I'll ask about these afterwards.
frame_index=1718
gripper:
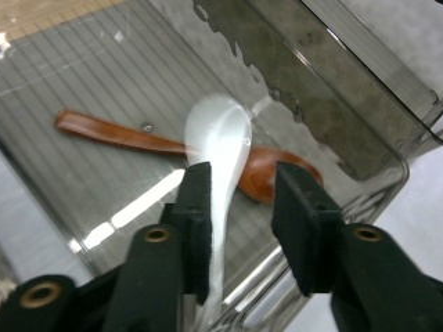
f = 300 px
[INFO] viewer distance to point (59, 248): 17 centimeters
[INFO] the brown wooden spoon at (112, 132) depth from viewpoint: 20 centimeters
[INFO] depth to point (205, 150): 21 centimeters
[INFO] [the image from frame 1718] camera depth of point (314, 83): 18 centimeters
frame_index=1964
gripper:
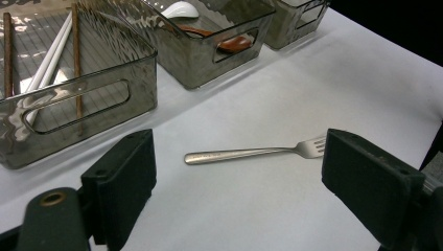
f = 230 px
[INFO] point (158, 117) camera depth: 26 centimeters
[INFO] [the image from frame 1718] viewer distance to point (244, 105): 24 centimeters
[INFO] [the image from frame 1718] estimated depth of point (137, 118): 21 centimeters
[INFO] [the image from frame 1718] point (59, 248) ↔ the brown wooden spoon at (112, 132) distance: 8 centimeters
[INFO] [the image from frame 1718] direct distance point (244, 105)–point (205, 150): 6 centimeters
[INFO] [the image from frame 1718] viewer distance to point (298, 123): 21 centimeters
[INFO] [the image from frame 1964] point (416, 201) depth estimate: 6 centimeters
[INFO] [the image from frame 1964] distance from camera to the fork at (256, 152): 25 centimeters
